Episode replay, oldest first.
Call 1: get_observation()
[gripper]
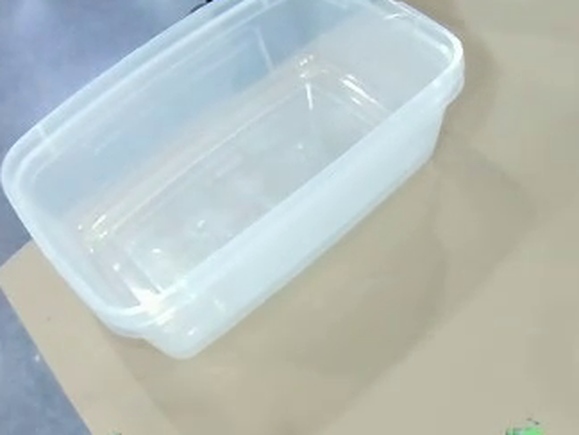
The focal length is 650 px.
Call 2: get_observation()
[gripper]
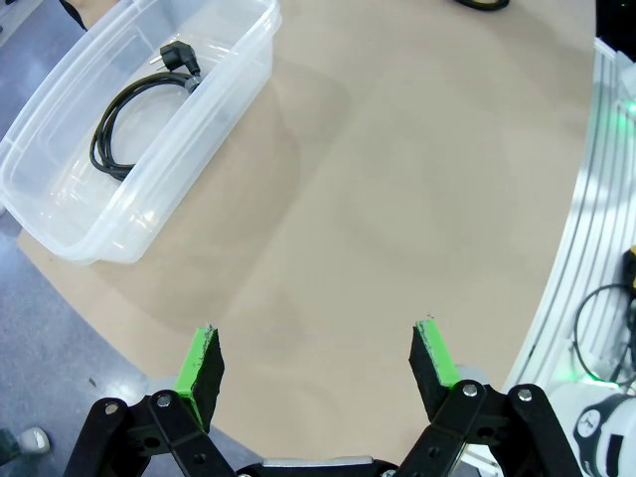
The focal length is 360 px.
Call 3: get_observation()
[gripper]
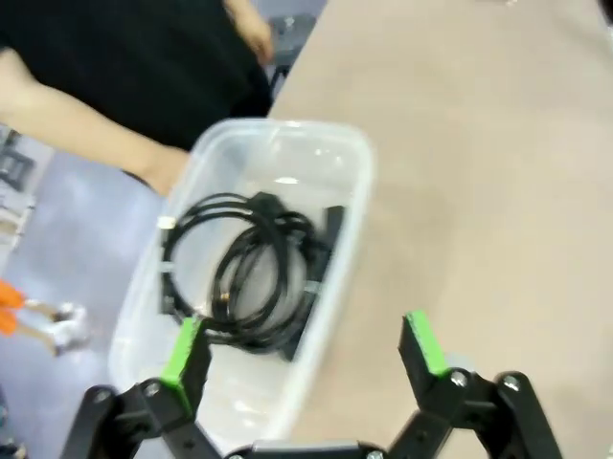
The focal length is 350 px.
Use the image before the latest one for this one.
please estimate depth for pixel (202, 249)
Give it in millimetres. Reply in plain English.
Around 360mm.

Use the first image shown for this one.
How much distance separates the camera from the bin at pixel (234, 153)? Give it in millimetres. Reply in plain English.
Somewhere near 577mm.

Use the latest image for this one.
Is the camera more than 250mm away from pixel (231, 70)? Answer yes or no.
Yes

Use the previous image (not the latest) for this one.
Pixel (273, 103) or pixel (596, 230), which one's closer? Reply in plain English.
Pixel (273, 103) is closer.

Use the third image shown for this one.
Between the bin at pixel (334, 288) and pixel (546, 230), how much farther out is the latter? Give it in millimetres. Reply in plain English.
55mm farther.

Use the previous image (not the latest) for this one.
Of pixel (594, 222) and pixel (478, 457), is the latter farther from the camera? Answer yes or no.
No

